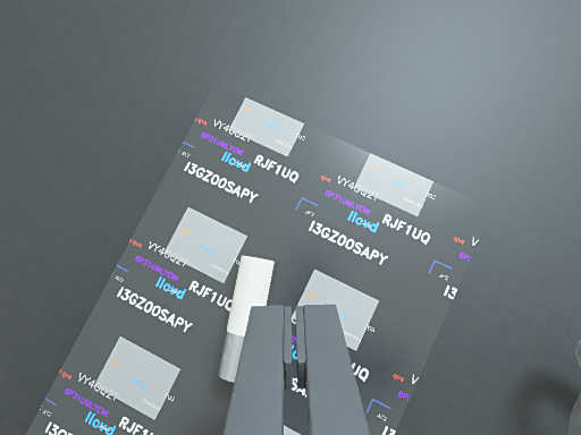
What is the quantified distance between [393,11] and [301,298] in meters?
0.165

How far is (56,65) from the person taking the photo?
22.0cm

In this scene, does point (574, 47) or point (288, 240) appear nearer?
point (288, 240)

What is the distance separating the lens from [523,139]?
0.200 metres

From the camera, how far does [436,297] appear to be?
0.166 meters

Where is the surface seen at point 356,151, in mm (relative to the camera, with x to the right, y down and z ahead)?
(31, -31, 177)

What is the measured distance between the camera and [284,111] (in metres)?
0.209

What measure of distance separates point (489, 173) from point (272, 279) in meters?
0.125

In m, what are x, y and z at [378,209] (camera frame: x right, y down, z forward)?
(0.040, -0.004, 0.172)

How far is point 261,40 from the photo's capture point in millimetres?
215

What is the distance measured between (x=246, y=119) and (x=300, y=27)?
0.241ft

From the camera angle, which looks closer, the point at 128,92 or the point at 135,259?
the point at 135,259

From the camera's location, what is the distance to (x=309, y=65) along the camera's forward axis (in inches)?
8.33

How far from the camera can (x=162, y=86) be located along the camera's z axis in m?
0.214

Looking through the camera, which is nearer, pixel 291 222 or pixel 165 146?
pixel 291 222

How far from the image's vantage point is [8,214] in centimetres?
20.9

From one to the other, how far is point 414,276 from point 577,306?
0.089m
